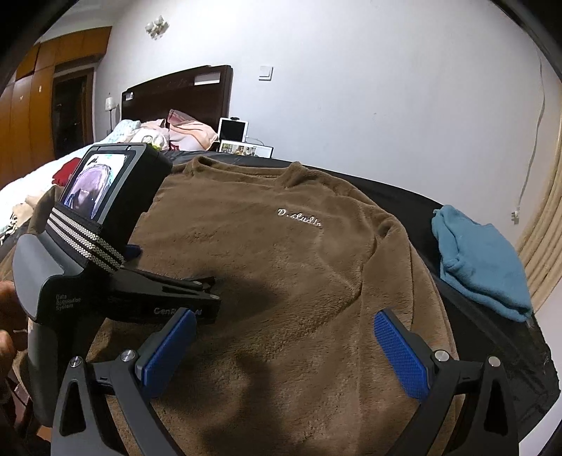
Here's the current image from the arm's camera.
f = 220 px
Now find how far the spot at 199,421 is from the spot at 299,341. In m, please. Number only.
0.098
Now find how far the spot at 99,237 is from the spot at 198,379. In m, please. Number only.
0.110
Now find how far the spot at 114,163 is from the spot at 403,261. In m, please. Number only.
0.273
How far into the scene is the spot at 199,421, counting from the camera? In m, please. Number only.
0.098
Depth estimate for the spot at 299,341, please. In m, please. Number only.
0.161
